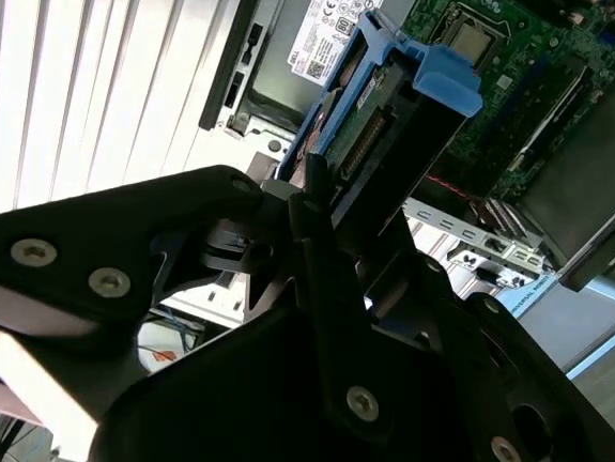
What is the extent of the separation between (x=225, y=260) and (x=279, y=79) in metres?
0.22

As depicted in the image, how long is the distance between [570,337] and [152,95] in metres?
0.65

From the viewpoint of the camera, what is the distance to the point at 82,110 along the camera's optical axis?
480mm

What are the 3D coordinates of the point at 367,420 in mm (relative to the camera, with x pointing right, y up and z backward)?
(9, -29, -64)

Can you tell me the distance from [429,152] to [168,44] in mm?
405

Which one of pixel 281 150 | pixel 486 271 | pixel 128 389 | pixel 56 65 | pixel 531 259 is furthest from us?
pixel 56 65

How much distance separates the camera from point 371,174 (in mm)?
124

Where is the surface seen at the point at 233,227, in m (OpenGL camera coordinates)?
(-0.018, 0.001, -0.107)

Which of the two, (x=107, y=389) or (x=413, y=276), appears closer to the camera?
(x=107, y=389)

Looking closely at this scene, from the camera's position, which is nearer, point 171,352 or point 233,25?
point 233,25

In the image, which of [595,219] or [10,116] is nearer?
[595,219]

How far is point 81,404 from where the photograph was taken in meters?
0.06

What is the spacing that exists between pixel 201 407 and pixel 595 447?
0.252 ft

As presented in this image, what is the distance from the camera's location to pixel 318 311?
0.08m

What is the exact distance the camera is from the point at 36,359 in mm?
66

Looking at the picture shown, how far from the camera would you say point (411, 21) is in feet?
1.32

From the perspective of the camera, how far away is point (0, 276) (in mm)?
64

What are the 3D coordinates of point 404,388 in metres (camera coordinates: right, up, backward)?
(0.018, -0.030, -0.080)

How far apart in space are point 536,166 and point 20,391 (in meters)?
0.52

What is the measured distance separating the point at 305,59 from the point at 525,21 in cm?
25.0

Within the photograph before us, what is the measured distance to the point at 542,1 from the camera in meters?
0.38

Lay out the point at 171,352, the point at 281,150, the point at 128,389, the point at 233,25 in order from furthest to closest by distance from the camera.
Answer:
the point at 171,352 → the point at 281,150 → the point at 233,25 → the point at 128,389

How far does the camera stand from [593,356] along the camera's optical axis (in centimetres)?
63.7
